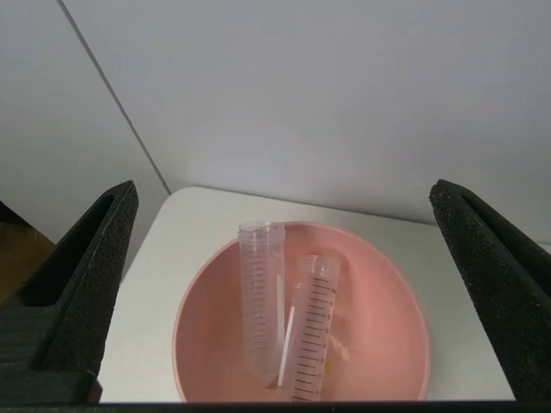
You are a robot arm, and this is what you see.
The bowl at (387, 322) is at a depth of 249 mm.
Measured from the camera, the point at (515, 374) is 84 mm away.
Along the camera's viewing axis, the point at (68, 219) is 603 mm out.
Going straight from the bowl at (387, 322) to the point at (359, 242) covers 55 mm.
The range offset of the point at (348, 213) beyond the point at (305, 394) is 111 mm.
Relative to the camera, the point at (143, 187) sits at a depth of 428 mm.
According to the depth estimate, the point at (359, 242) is 252 mm from the camera.
